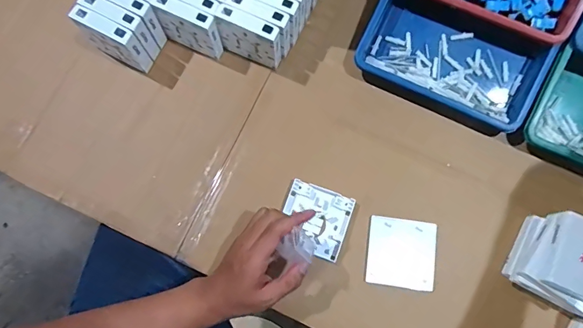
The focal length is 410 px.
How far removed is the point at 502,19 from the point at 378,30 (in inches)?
6.42

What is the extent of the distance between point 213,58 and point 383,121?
27.2cm

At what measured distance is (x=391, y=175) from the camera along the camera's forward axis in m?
0.61

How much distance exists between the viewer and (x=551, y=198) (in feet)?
1.75

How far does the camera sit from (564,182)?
53.5 cm

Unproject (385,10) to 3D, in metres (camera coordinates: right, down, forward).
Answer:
(0.131, -0.214, 0.567)

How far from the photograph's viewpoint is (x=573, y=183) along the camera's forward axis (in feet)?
1.76

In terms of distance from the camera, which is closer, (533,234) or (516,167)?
(533,234)

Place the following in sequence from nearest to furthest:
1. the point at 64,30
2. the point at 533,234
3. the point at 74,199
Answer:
the point at 533,234 → the point at 74,199 → the point at 64,30

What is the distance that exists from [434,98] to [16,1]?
2.130 feet

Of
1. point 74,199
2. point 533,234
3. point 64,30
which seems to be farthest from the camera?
point 64,30

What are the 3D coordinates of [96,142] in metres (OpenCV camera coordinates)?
(-0.277, -0.031, 0.578)

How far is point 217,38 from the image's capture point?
56.3 centimetres

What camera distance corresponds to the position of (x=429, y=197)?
0.59m

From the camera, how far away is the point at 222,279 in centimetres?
45.8

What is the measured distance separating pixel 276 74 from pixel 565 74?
15.76 inches

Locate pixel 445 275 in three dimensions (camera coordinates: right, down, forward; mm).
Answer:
(201, 145, 532)

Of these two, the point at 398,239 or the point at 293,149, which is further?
the point at 293,149

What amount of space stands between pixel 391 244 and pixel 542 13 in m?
0.37

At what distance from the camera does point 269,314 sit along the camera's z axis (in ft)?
3.77

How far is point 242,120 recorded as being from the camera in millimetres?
580

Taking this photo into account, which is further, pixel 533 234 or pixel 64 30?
pixel 64 30

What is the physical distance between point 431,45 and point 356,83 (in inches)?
4.55
